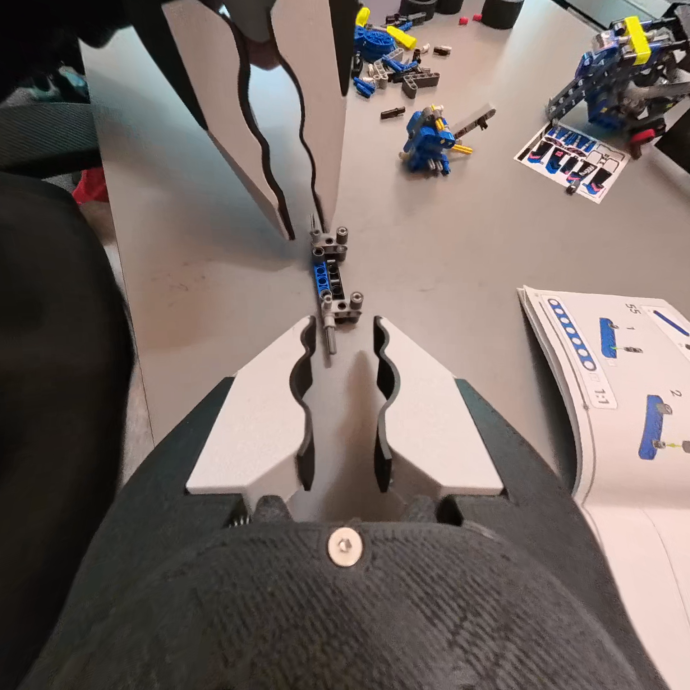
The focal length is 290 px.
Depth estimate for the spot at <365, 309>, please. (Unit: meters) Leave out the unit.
0.185
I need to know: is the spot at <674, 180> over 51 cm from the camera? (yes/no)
no
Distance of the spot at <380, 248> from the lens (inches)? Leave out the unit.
8.1
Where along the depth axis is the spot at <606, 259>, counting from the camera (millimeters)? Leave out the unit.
214
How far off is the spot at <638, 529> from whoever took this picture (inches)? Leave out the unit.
5.5
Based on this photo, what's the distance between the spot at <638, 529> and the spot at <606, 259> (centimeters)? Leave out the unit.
17.7
